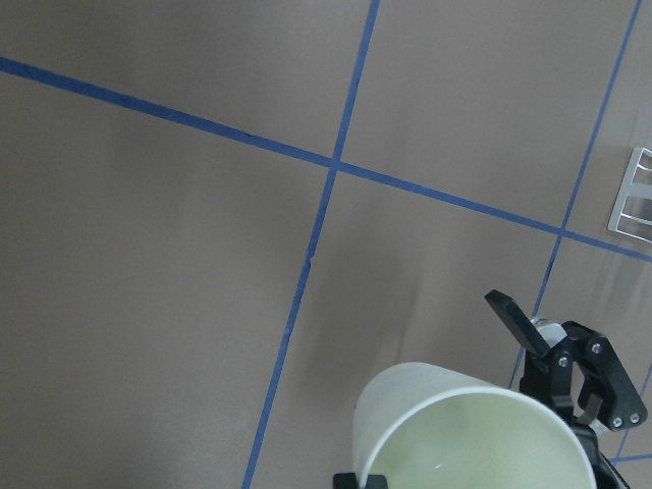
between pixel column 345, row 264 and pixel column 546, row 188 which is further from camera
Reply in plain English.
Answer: Pixel column 546, row 188 is further away.
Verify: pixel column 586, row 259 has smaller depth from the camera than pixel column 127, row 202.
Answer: no
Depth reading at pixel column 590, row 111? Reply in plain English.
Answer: I'd estimate 65.5 centimetres.
